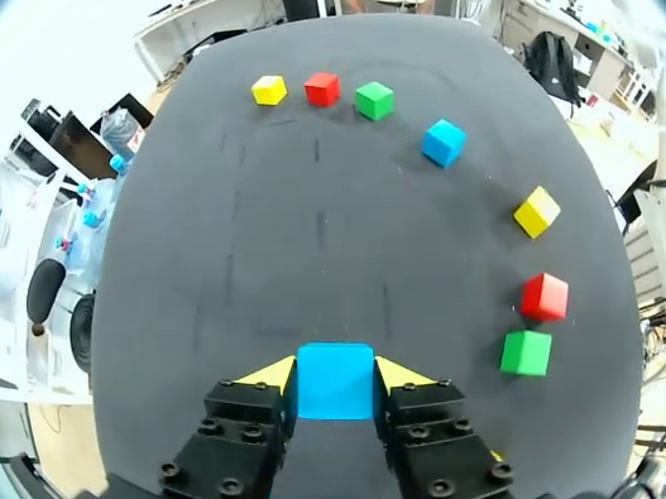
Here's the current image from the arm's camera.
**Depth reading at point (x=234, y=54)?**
approximately 40.6 centimetres

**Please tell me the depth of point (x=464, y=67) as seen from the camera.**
approximately 31.0 centimetres

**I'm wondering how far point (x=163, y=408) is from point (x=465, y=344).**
approximately 27.6 centimetres

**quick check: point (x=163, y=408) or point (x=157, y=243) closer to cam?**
point (x=163, y=408)

